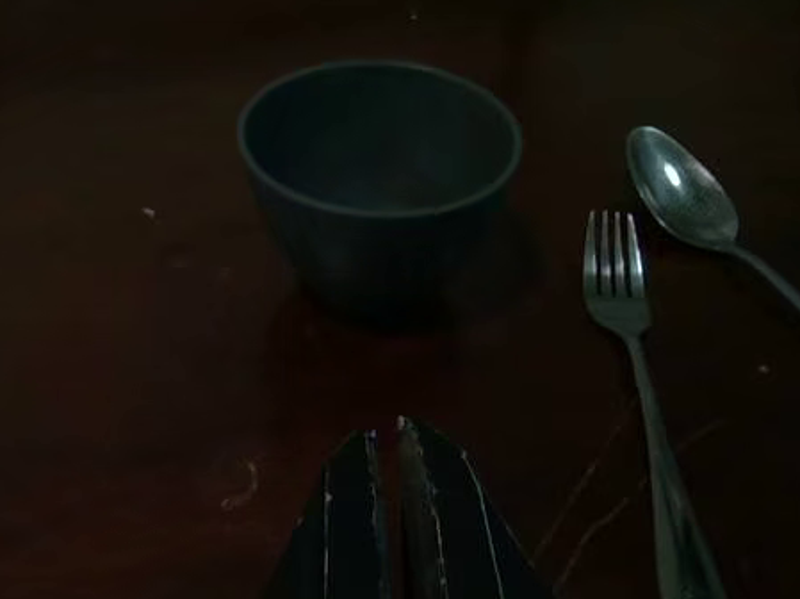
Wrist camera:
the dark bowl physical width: 100 mm.
